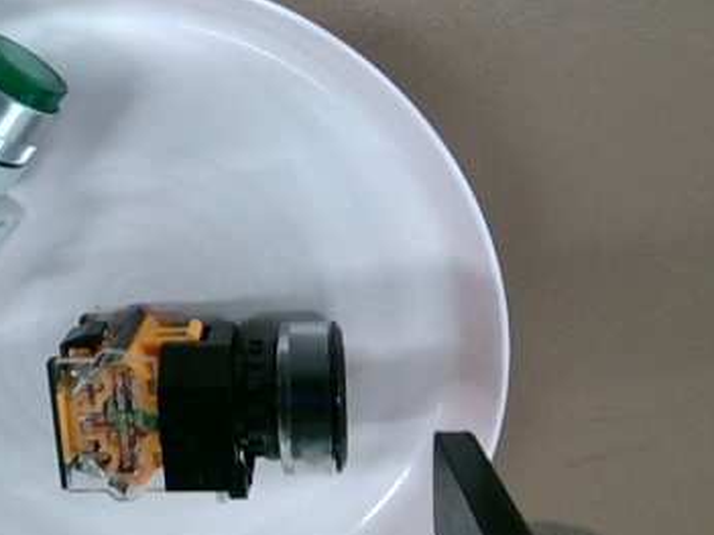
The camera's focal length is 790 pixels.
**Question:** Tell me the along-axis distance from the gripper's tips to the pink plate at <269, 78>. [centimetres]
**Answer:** 3.2 centimetres.

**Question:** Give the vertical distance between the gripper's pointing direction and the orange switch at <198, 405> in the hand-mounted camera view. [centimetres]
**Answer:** 0.4 centimetres up.

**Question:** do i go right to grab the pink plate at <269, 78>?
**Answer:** Yes.

